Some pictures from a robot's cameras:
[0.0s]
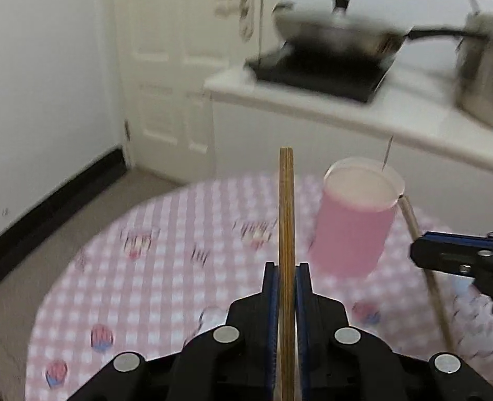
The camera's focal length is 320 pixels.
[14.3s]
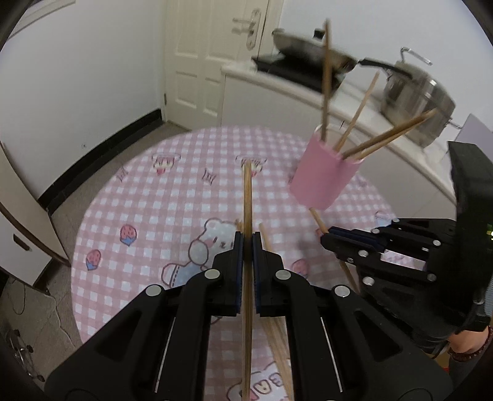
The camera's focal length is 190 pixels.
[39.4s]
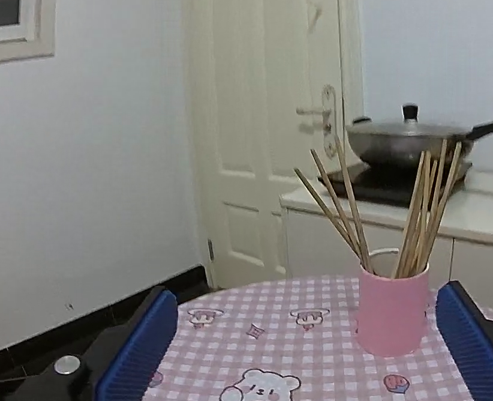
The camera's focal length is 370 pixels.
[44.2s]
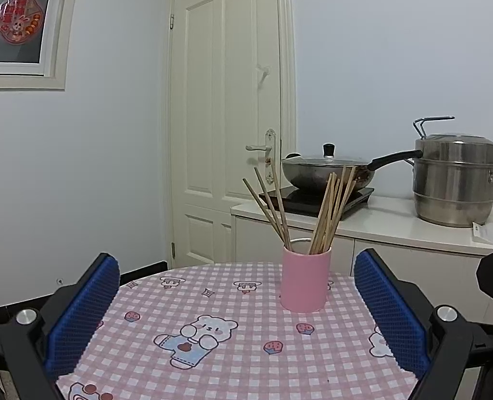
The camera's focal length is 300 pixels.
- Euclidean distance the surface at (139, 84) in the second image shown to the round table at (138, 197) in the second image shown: 1.46 m
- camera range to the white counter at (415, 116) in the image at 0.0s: 0.54 m
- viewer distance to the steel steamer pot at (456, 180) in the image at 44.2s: 0.63 m
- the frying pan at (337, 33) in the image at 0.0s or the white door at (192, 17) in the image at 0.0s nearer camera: The frying pan
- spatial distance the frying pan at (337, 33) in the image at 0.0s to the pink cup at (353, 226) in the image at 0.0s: 0.45 m
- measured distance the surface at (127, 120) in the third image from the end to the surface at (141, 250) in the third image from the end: 1.54 m
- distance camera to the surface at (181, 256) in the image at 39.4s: 1.98 m
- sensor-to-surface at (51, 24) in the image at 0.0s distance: 1.11 m
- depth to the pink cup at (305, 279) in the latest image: 0.45 m
